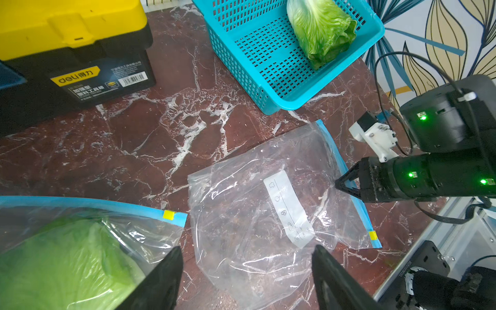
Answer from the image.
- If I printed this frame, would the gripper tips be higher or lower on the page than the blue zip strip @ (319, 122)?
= lower
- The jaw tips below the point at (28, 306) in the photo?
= no
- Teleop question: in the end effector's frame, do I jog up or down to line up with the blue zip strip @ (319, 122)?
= down
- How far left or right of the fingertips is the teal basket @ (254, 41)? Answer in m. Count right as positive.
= +0.016
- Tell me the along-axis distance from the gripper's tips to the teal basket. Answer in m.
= 0.427
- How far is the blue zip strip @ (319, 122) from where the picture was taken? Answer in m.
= 0.407
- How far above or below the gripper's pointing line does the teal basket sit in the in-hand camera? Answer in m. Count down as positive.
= -0.126
